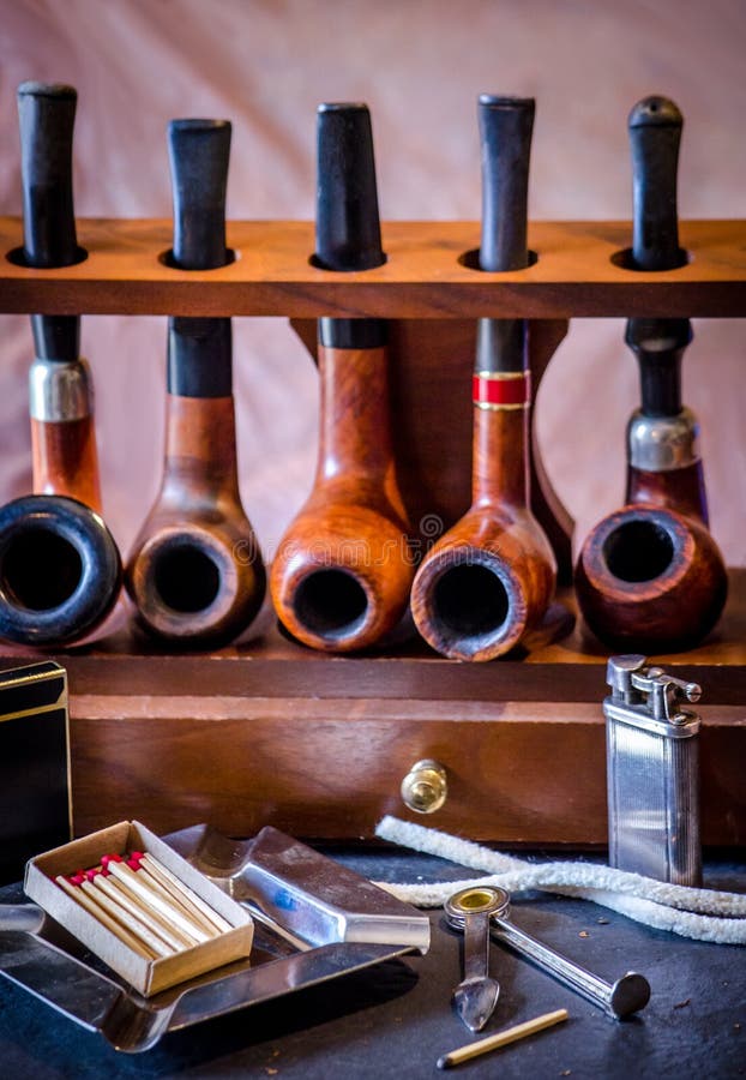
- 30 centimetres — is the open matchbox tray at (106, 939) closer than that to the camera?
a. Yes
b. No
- b
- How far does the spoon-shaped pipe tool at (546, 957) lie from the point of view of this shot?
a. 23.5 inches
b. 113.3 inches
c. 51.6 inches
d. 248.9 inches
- a
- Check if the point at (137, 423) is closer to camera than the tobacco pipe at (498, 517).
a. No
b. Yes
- a
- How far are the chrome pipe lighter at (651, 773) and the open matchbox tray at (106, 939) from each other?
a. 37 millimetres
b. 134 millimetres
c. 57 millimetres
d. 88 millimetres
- b
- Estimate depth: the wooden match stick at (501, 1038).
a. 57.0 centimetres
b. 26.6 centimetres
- a
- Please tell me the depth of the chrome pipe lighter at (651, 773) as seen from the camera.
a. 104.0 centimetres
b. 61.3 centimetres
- b
